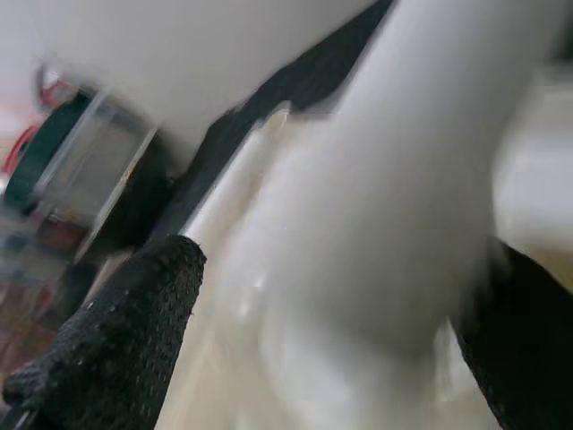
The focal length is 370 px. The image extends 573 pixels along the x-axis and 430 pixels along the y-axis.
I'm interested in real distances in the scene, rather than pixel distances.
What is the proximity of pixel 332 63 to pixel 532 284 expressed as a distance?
390 millimetres

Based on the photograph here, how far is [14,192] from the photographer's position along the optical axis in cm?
79.3

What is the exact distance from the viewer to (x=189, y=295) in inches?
3.52

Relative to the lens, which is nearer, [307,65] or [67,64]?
[307,65]

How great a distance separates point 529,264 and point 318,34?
491 mm

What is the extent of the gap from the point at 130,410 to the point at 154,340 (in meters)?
0.01

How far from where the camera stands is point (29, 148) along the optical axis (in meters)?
0.78

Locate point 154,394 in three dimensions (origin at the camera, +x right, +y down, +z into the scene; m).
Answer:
(-0.025, 0.034, 0.067)

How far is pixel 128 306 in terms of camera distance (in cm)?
6.3

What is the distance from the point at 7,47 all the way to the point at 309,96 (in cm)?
81.1

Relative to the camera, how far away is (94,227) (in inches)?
32.77

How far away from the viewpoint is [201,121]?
2.617ft

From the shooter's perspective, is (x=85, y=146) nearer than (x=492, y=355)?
No

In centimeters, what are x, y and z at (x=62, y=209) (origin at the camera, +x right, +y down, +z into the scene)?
(-54.3, -1.4, 85.2)

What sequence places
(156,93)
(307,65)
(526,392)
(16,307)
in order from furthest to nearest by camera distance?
(16,307) → (156,93) → (307,65) → (526,392)

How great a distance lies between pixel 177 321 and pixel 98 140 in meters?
0.88

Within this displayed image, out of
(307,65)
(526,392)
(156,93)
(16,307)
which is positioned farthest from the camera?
(16,307)

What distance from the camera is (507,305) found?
66 millimetres

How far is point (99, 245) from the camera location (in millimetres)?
848

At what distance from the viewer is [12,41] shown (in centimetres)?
79.5

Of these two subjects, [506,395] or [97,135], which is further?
[97,135]

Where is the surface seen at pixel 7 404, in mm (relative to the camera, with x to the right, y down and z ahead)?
(-37, 25, 48)

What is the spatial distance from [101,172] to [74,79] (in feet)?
0.73
